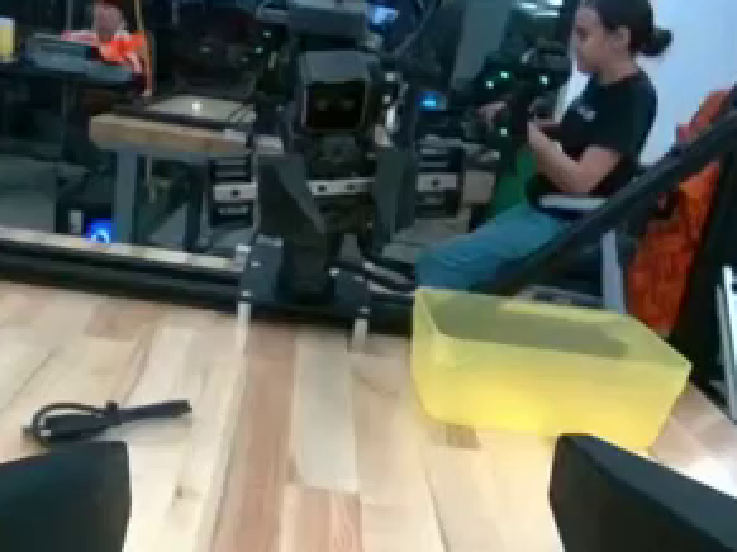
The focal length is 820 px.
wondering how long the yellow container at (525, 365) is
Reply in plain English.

In real life, the yellow container at (525, 365) is about 19.0 cm long.

